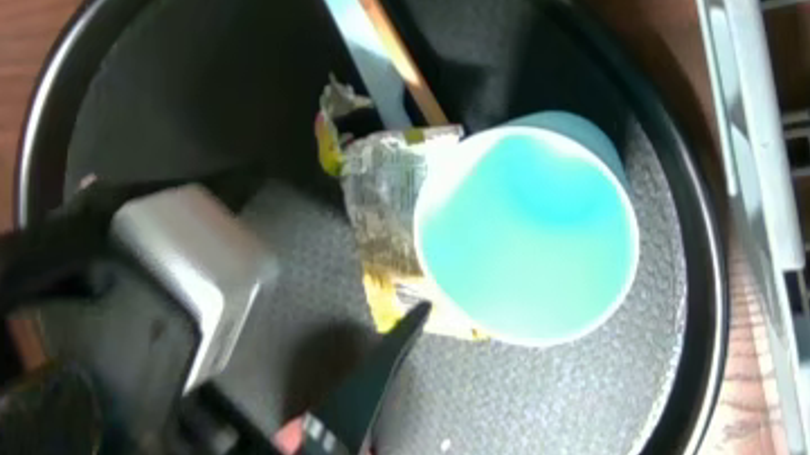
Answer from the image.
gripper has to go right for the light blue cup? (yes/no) yes
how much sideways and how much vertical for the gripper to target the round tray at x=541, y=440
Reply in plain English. Centering the claw on the round tray means moving it 0.035m right and 0.207m down.
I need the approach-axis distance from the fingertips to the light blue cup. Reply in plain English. The along-axis distance from the fingertips to the light blue cup works out to 0.200m.
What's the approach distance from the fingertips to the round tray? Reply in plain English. The forward distance from the fingertips along the gripper's pointing direction to the round tray is 0.192m.
